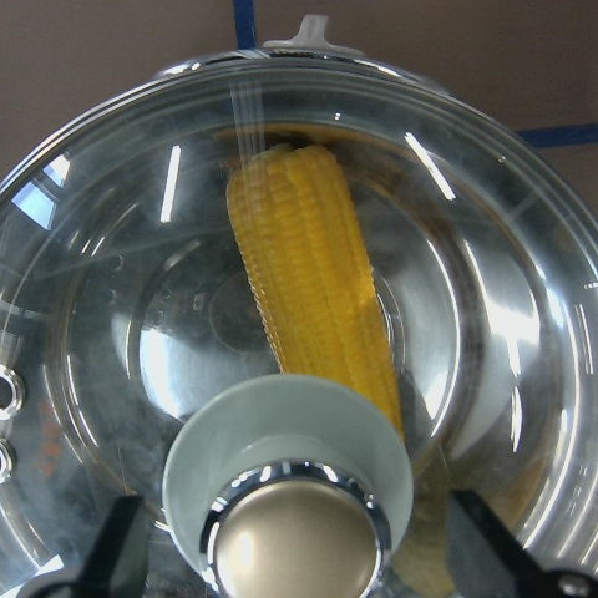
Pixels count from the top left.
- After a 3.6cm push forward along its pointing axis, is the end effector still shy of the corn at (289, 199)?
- yes
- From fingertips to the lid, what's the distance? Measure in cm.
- 13.7cm, roughly.
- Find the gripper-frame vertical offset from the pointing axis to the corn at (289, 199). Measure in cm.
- Go 9.0cm up.
